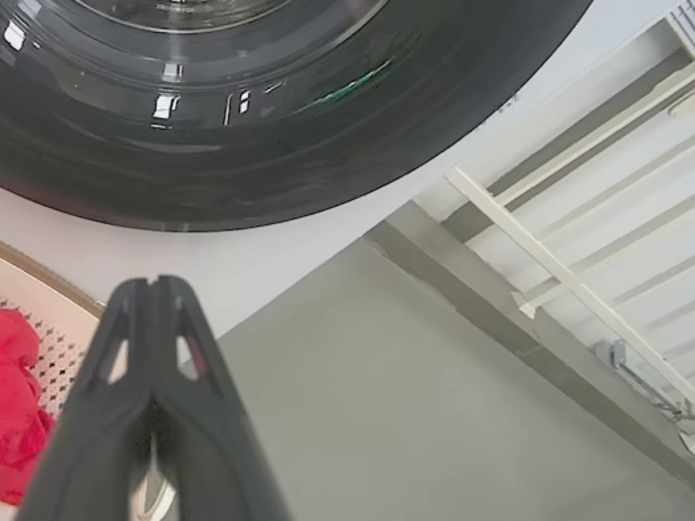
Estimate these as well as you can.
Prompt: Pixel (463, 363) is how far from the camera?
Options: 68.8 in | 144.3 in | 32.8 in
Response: 68.8 in

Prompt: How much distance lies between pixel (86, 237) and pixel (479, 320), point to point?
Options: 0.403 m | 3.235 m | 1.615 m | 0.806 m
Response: 1.615 m

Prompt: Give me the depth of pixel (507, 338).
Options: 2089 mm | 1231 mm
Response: 2089 mm

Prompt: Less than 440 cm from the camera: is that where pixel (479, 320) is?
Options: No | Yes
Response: Yes

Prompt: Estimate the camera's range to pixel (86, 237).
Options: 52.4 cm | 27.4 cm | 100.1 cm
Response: 52.4 cm

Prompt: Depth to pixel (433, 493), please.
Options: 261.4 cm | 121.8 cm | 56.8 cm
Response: 121.8 cm

